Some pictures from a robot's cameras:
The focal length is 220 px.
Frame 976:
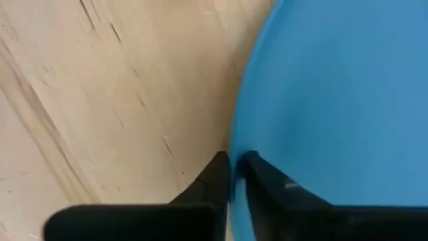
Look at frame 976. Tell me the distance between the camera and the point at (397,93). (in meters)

0.111 metres

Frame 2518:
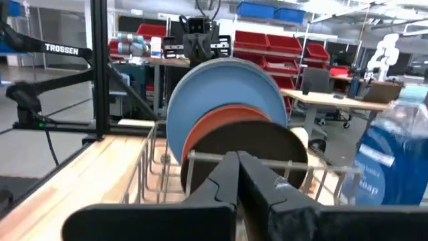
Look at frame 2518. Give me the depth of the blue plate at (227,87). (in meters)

0.484 metres

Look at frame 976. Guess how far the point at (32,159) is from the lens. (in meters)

0.092 metres

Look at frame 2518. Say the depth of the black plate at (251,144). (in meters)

0.305 metres

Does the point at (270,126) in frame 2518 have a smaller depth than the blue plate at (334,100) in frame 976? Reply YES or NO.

NO

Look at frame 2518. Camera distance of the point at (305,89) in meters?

2.411 metres

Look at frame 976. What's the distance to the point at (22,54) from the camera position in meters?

0.082 metres

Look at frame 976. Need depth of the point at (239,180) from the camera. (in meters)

0.106 metres

